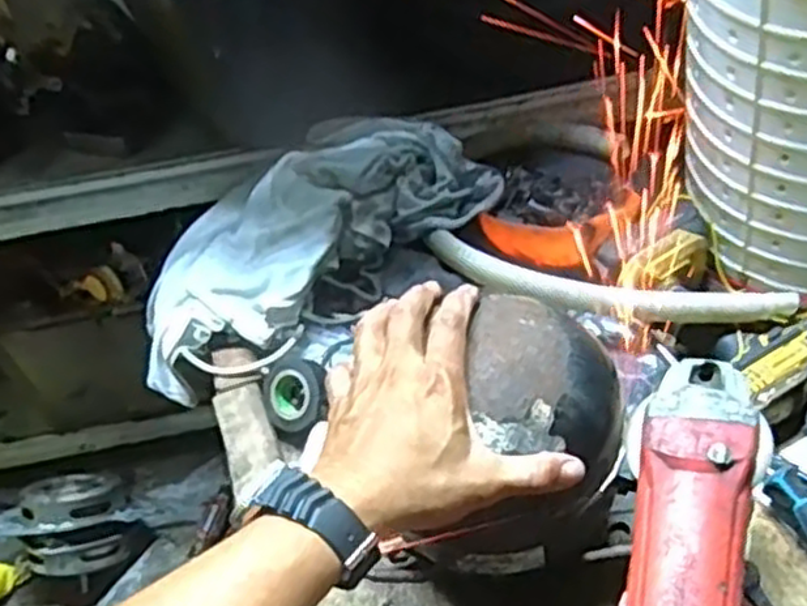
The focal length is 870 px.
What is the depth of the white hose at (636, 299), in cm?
72.1
